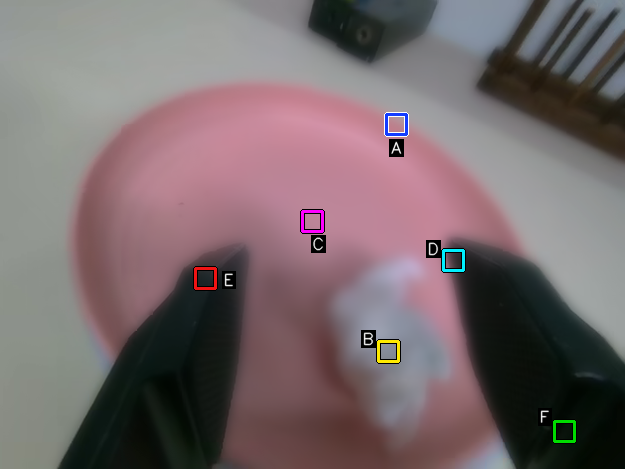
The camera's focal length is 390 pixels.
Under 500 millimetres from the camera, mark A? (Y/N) Y.
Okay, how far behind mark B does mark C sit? The distance from the camera to mark C minus the distance to mark B comes out to 47 millimetres.
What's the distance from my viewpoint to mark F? The camera sees mark F at a depth of 61 millimetres.
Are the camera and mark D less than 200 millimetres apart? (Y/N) Y.
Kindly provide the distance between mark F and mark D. The actual distance between mark F and mark D is close to 46 millimetres.
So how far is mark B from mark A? The straight-line distance between mark B and mark A is 145 millimetres.
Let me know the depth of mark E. Measured from the camera, mark E is 73 millimetres away.
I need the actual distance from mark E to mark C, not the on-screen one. The direct distance between mark E and mark C works out to 127 millimetres.
